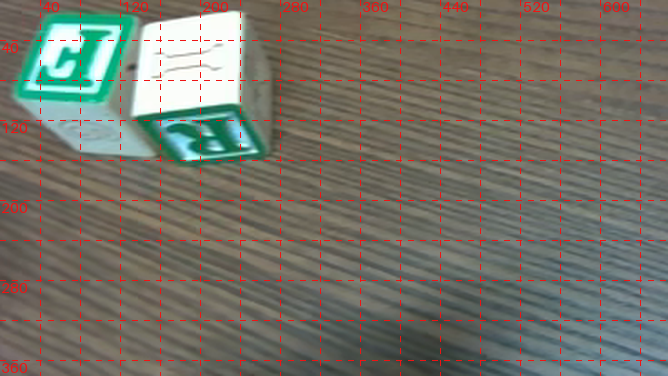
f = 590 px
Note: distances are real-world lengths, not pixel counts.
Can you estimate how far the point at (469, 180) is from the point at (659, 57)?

6.9 cm.

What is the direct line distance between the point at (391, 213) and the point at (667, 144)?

7.9 cm.

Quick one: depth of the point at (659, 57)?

17.1 cm.

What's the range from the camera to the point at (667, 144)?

15.9 cm.

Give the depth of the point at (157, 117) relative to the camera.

15.9 cm.

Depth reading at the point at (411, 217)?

16.4 cm.

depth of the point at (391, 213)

16.6 cm.

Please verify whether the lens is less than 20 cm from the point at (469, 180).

Yep.

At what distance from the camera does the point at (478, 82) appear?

17.9 cm.

